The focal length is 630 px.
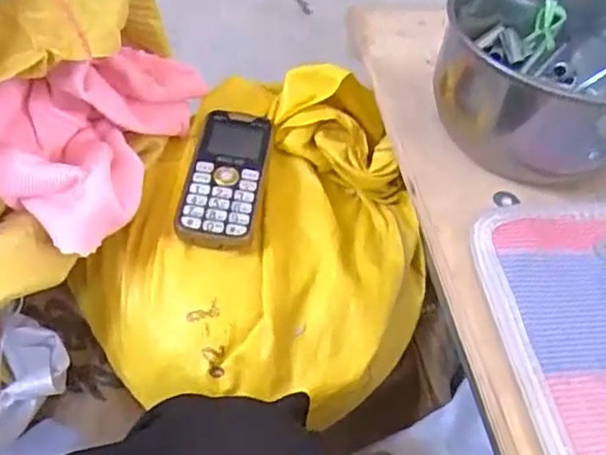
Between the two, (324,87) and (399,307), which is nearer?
(399,307)

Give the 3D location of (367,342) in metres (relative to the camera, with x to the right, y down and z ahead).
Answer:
(0.047, 0.083, 0.454)

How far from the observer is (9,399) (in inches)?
18.91

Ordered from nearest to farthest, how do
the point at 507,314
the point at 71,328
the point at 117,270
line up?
the point at 507,314 < the point at 117,270 < the point at 71,328

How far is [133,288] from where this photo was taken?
1.496ft

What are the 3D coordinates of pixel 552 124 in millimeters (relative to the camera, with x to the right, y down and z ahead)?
(175, -72, 440)

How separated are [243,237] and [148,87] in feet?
0.49

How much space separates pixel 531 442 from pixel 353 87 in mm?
320

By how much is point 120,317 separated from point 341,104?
25.4 centimetres

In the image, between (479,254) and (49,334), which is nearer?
(479,254)

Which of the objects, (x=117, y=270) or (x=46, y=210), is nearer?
(x=46, y=210)

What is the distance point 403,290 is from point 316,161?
0.13m

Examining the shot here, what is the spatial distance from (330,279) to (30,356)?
0.25 metres

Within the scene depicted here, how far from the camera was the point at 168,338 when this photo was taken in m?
0.44

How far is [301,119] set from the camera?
0.53 meters

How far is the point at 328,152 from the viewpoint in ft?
1.73

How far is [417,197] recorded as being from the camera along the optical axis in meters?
0.45

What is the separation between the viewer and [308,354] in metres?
0.45

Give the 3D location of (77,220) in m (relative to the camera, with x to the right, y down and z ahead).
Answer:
(-0.153, -0.005, 0.428)

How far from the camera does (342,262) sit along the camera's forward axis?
48.7 cm

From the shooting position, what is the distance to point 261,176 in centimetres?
48.6

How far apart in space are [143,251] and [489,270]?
24.7 cm

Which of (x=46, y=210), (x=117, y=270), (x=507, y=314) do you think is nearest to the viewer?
(x=507, y=314)
